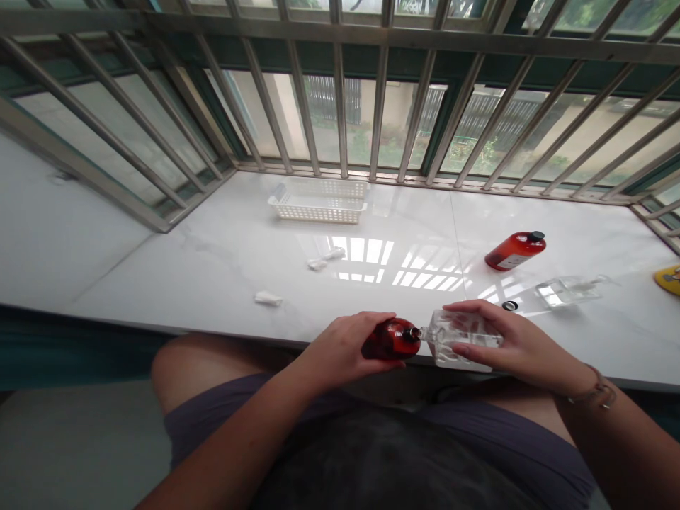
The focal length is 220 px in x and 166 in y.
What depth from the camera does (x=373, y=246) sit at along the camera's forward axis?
1.19 meters

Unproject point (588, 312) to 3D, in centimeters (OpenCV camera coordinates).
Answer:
(54.5, 16.8, 41.4)

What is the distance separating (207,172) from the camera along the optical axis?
78.6 centimetres

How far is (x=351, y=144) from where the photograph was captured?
365.5 cm

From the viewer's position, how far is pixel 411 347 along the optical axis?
30.9cm

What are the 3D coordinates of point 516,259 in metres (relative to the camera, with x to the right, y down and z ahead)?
(0.389, 0.014, 0.436)

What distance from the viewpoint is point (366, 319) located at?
0.31m

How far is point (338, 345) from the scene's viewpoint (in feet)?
0.97

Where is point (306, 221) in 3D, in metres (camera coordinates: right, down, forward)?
(-0.092, -0.126, 0.638)

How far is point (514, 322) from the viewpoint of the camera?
23.7 centimetres

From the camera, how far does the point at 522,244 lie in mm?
417

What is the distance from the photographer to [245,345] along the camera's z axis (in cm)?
61.0
